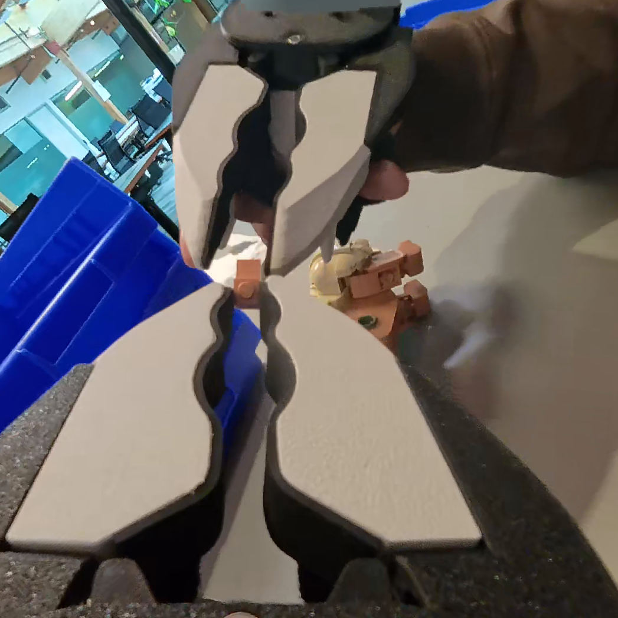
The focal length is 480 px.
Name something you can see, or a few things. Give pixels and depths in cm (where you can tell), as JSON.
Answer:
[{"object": "small orange-brown brick", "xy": [248, 286]}, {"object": "white table", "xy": [598, 428], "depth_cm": 23.4}, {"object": "blue bin", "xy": [59, 306], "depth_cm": 26.9}]

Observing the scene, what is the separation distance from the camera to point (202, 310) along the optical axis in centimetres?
10.8

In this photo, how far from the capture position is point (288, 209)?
15.3cm

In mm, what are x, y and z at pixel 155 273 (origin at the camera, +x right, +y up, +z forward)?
(-115, 26, 340)

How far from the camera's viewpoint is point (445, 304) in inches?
13.60

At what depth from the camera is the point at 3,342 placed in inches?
19.14

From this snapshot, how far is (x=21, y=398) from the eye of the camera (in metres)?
0.239

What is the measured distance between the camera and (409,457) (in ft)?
0.255

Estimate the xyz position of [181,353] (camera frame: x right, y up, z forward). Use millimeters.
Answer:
(-27, -9, 94)

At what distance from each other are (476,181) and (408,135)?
16.4 cm

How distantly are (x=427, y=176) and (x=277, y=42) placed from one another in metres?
0.320

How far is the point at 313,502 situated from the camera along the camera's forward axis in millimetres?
68

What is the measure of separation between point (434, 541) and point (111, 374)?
2.44 inches

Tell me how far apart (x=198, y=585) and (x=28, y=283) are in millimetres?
334

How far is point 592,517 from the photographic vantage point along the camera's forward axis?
21.0cm
